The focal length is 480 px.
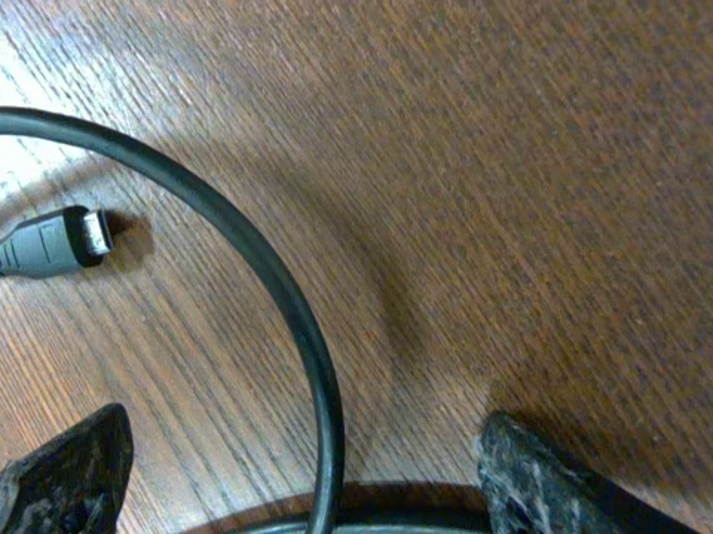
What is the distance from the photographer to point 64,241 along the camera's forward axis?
0.361 feet

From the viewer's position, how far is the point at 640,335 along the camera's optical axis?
9.5 centimetres

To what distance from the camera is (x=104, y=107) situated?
11.5 centimetres

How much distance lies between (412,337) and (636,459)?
4.8cm

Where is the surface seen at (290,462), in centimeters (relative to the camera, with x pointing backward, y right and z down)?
(-11.4, -1.6, 4.6)

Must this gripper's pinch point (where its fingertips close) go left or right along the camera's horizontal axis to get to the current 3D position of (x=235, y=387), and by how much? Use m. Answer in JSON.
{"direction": "left", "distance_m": 0.020}

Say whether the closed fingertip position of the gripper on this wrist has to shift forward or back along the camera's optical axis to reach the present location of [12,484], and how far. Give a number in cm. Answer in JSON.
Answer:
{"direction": "back", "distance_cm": 3.5}

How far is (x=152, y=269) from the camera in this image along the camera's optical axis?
0.383ft

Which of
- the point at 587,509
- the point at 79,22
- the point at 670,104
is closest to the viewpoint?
the point at 587,509

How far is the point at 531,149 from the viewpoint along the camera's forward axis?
96 mm

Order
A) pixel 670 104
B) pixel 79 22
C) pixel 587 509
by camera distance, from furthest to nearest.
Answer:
pixel 79 22 > pixel 670 104 > pixel 587 509

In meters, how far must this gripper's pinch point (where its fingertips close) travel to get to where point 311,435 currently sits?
0.018

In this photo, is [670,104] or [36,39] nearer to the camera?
[670,104]

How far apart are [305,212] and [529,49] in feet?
0.178

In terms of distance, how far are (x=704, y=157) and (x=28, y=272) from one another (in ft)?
0.491

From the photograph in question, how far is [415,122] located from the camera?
0.100 meters

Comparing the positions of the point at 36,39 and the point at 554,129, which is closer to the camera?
the point at 554,129

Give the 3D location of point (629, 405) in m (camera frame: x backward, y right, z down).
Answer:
(-0.097, 0.051, 0.026)

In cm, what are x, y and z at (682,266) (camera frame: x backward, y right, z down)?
(-9.2, 5.8, 0.0)

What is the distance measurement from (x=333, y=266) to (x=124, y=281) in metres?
0.056

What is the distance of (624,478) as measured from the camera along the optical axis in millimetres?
98

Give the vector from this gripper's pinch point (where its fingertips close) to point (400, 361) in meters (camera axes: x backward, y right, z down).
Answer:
(-0.011, 0.019, -0.014)

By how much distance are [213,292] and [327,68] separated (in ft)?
0.188

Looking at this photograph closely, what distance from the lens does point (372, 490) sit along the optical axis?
110 mm

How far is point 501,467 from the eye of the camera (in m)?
0.088

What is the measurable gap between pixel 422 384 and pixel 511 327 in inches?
0.87
